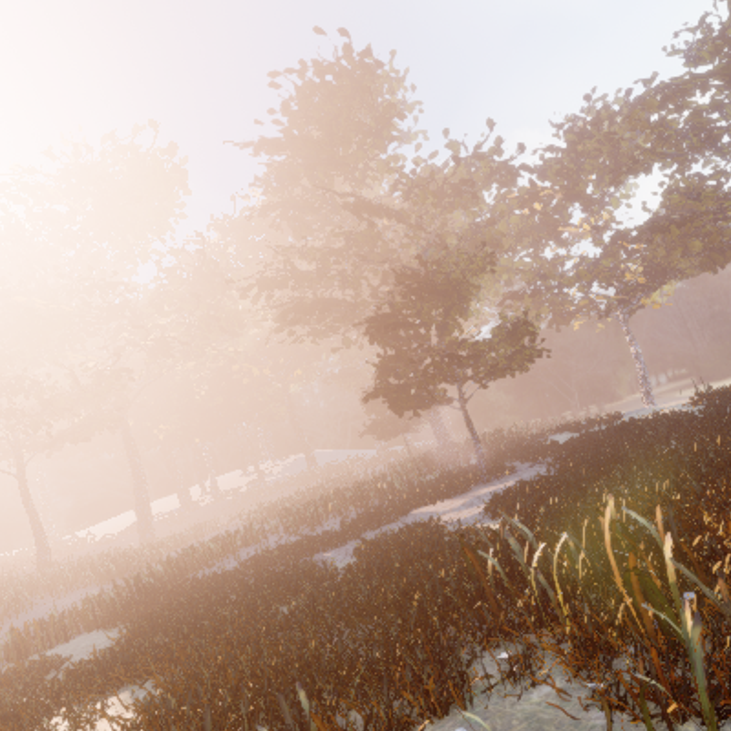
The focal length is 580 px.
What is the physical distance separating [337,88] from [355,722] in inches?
1444

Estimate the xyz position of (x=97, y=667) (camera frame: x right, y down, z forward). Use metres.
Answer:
(-5.16, 5.80, 10.92)

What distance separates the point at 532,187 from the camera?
3965cm

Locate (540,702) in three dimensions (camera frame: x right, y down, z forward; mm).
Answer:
(1618, 3161, 5553)

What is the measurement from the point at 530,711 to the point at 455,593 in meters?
3.27

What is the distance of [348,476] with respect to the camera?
175 ft

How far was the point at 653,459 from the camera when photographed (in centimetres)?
1404

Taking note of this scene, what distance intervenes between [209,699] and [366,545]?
830 cm

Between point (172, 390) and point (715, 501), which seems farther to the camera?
point (172, 390)

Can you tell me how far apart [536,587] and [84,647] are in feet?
46.2

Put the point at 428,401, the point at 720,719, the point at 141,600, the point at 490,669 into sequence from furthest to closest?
the point at 428,401, the point at 141,600, the point at 490,669, the point at 720,719

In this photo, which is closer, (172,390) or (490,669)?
(490,669)

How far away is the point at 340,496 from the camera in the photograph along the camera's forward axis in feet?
103

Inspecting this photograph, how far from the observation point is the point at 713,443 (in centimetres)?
1436

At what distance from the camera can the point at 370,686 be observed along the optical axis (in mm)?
6761

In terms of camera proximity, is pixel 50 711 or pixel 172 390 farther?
pixel 172 390

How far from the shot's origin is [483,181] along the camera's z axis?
3698 cm

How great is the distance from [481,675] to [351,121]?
36903 millimetres

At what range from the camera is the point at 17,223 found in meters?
44.2

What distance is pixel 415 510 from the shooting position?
21.0 metres

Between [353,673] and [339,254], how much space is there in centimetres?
2911

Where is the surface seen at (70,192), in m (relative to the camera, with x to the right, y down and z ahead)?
(-24.74, -14.41, 47.67)

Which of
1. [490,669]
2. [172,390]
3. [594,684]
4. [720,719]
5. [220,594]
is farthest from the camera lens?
[172,390]
